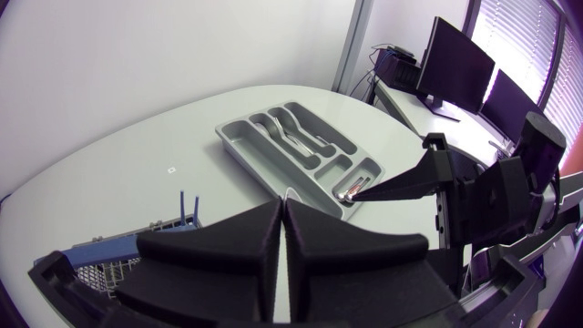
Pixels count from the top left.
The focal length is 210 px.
### What's the depth of the point at 143,82 in this frame?
[A] 0.310 metres [B] 0.819 metres [C] 0.504 metres
C

### i need the depth for the point at 139,86
[A] 0.926 metres [B] 0.500 metres
B

### How far off is the point at 142,190 from whoever took this picture?
[A] 0.374 metres [B] 0.209 metres [C] 1.196 metres [D] 0.669 metres
A

### Need the farther of the point at 378,149 and the point at 341,66 from the camera.
[A] the point at 378,149 [B] the point at 341,66
B

### Between the point at 378,149 and the point at 142,190, how far is it?
[A] 0.316 metres [B] 0.669 metres
B

### How far is the point at 394,223 from where the picture was taken?
[A] 0.823 metres [B] 0.409 metres
B

### Estimate how far the point at 394,223 lies from the point at 139,86 in the physical scene.
[A] 0.380 metres [B] 3.483 metres [C] 1.664 metres [D] 0.795 metres
D

### What distance is there between the point at 142,132 and the point at 143,82?
[A] 0.155 metres [B] 0.317 metres
A

